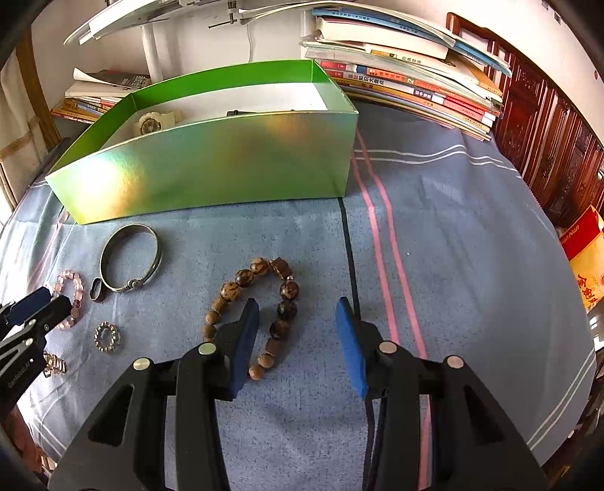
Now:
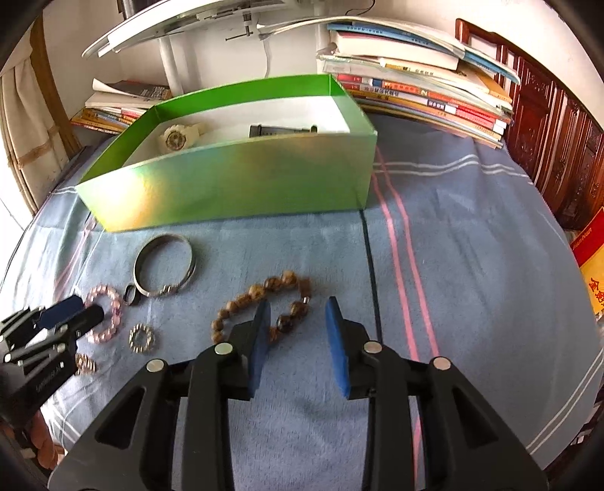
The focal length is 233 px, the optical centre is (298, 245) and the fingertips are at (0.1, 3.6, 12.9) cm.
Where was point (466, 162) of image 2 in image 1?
[453, 152]
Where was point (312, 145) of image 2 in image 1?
[289, 124]
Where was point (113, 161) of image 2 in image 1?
[86, 147]
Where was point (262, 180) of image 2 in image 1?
[236, 164]
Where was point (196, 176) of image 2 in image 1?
[169, 159]
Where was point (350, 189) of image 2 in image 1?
[328, 174]
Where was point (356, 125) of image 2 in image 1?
[337, 107]
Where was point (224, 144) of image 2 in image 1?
[199, 123]
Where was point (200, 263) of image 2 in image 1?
[166, 255]
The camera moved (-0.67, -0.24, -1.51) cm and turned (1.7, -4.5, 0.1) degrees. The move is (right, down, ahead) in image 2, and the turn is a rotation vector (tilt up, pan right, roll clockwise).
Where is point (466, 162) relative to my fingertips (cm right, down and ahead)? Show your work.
Same point in image 1: (453, 152)
Lens distortion: too large to triangulate
Depth ≈ 21.5 cm
Right of the camera ≈ 20.4 cm
Down from the camera ≈ -10.1 cm
From the fingertips = (right, down, depth) - fingertips = (20.4, -10.1, 21.5) - (0.1, 3.6, 12.9) = (20.3, -13.7, 8.6) cm
Would the fingertips close on that exact spot? no
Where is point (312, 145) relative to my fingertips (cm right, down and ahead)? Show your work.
Same point in image 1: (289, 124)
Lens distortion: too large to triangulate
Depth ≈ 14.1 cm
Right of the camera ≈ 0.9 cm
Down from the camera ≈ -6.5 cm
From the fingertips = (right, down, depth) - fingertips = (0.9, -6.5, 14.1) - (0.1, 3.6, 12.9) = (0.8, -10.1, 1.2) cm
Would the fingertips close on that exact spot? no
